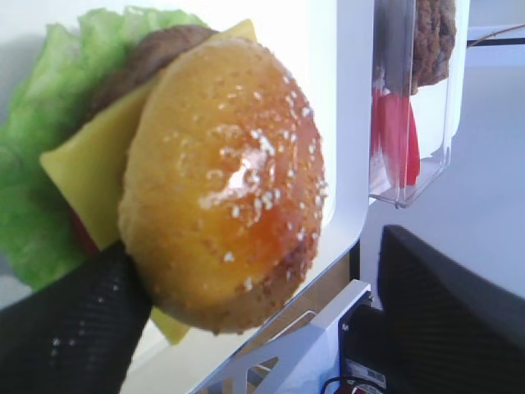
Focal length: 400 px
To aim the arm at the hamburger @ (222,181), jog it 0.011 metres to the left and 0.035 metres up.
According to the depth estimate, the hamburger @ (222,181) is 0.094 metres from the camera.
